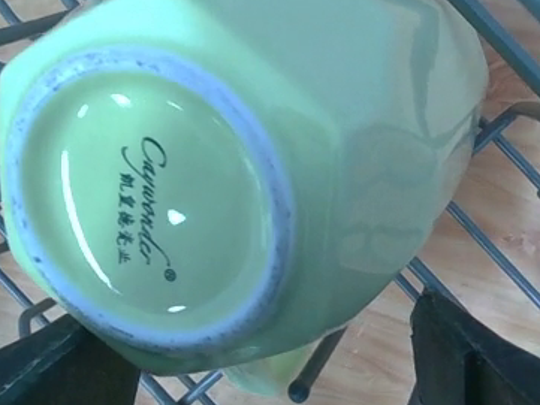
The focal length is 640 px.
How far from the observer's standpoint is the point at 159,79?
8.4 centimetres

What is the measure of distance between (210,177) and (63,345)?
42 millimetres

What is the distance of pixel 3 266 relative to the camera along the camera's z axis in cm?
29.4

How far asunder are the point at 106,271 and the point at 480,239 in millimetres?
177

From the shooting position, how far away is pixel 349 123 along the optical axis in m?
0.09

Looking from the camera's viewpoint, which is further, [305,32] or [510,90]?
[510,90]

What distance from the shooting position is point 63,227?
95 mm

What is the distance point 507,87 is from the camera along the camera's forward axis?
0.749 ft

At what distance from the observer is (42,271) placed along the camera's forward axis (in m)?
0.10

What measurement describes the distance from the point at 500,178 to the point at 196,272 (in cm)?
17.4

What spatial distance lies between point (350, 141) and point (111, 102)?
0.03 metres

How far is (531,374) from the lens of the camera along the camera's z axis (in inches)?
3.52

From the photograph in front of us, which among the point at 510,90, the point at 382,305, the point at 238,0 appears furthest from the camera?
the point at 382,305

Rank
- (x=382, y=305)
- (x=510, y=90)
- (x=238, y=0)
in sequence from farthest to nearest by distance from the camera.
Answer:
(x=382, y=305), (x=510, y=90), (x=238, y=0)

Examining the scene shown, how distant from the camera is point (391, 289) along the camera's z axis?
0.25m

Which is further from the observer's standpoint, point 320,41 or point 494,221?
point 494,221

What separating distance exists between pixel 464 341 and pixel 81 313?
0.06 m

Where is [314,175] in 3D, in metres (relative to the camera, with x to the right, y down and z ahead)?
(0.006, -0.004, 0.086)

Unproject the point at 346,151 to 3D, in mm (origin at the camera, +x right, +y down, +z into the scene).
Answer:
(11, -7, 88)

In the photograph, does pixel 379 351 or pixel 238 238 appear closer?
pixel 238 238

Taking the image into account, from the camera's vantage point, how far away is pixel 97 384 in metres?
0.12

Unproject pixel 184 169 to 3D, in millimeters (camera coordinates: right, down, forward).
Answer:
(-11, -4, 86)

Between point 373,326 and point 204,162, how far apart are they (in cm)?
18.6
